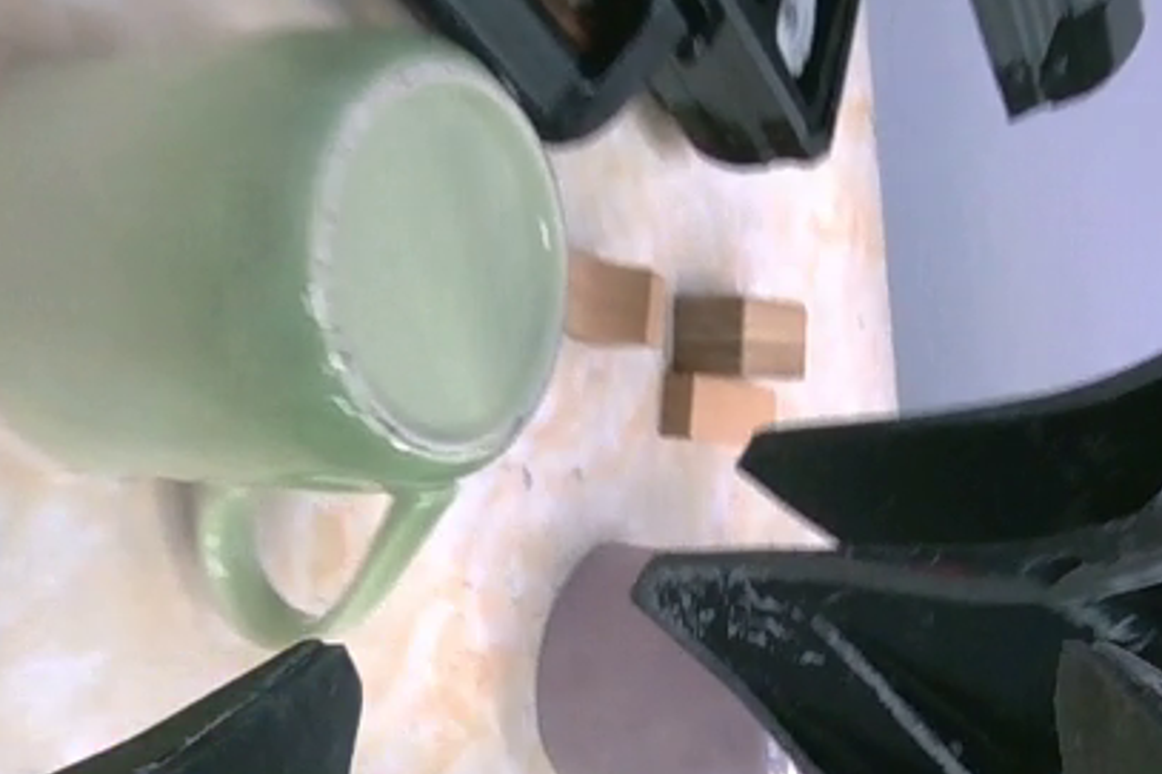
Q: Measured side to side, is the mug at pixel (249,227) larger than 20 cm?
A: no
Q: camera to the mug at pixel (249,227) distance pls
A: roughly 19.3 cm
